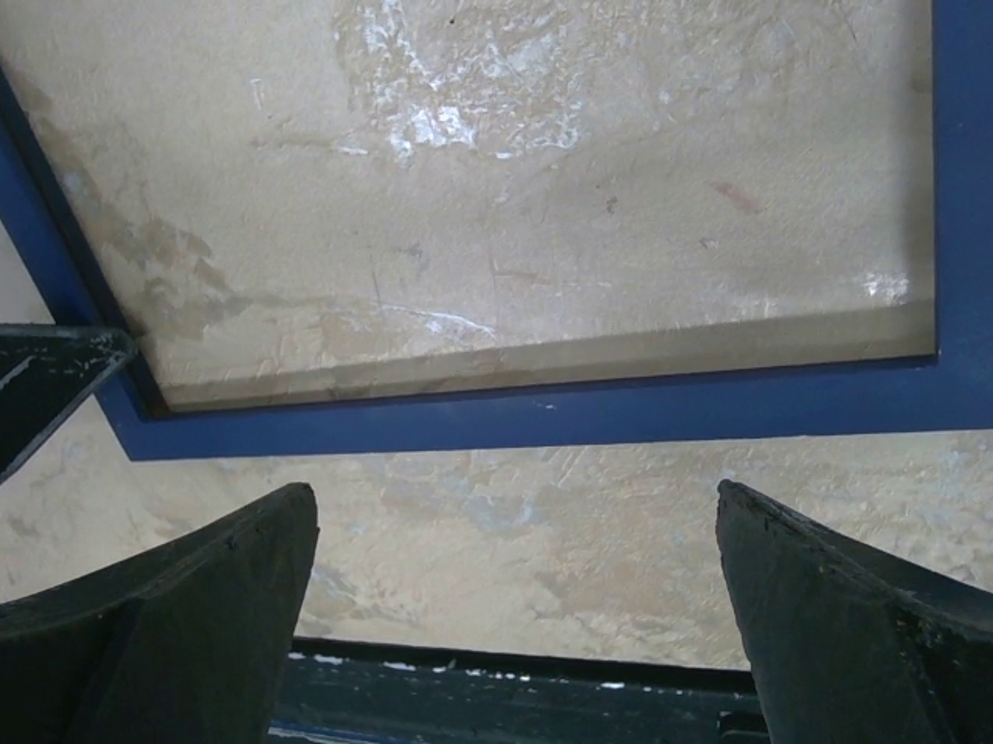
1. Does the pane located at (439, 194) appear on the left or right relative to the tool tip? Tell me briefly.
Should be left.
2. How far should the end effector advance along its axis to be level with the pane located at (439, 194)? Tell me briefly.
About 112 millimeters.
